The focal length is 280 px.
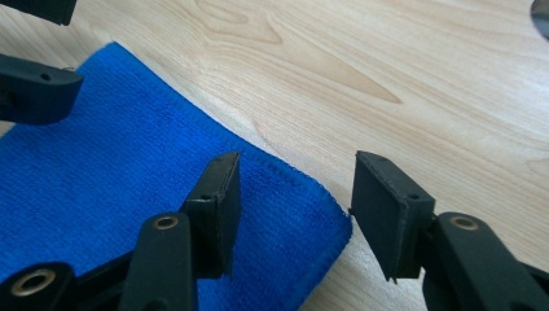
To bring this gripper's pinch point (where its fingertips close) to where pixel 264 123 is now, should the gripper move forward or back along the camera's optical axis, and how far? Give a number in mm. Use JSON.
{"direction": "forward", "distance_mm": 28}

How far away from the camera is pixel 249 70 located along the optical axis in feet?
0.498

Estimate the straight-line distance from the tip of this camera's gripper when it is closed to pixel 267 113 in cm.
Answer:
4.3

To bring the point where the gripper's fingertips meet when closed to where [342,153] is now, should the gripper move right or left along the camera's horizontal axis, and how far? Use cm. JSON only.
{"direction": "right", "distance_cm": 2.4}

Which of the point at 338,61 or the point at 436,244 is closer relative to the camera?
the point at 436,244

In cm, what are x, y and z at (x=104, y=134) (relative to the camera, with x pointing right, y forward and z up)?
(-6.7, 11.1, 0.8)

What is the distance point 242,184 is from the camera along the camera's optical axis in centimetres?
10.2

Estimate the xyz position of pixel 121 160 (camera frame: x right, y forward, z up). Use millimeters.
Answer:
(-60, 110, -2)

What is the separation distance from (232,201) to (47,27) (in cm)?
17.3

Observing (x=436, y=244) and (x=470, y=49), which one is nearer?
(x=436, y=244)

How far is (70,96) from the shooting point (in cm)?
10.3

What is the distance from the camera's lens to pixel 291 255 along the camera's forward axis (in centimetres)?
9.4

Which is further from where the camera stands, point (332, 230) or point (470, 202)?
point (470, 202)

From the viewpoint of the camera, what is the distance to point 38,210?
0.102m

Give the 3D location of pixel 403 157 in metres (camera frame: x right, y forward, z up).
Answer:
(0.062, 0.134, -0.001)

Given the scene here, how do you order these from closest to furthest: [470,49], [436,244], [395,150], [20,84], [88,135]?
[436,244] → [20,84] → [88,135] → [395,150] → [470,49]

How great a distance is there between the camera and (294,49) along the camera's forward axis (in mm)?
156

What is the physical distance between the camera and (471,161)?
13.2 centimetres

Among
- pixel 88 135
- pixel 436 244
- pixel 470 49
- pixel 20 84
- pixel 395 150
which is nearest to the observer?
pixel 436 244

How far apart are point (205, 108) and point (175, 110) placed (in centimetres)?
3.0

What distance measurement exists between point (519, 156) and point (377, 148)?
0.068 m

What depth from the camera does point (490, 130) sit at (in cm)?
13.8

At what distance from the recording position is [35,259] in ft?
0.323

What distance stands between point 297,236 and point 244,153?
3.6cm

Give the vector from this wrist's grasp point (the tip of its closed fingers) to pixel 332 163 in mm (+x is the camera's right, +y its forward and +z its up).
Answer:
(19, 21, 2)

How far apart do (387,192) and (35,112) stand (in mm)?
118

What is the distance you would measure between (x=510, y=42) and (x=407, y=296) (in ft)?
0.492
